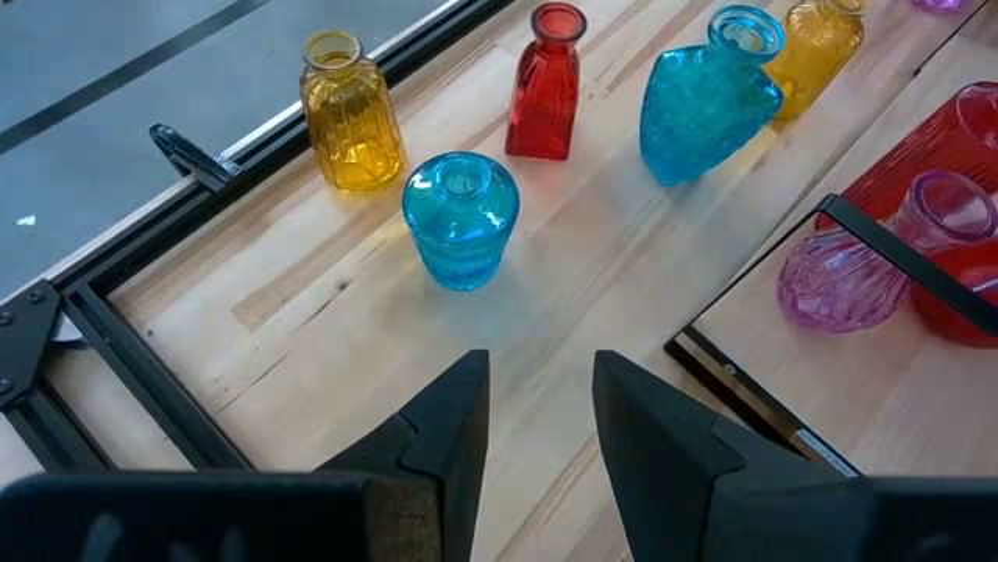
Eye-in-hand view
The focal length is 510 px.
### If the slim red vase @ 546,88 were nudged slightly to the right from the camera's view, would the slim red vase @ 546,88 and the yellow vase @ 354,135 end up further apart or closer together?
further apart

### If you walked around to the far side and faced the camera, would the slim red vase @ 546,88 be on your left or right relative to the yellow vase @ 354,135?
left

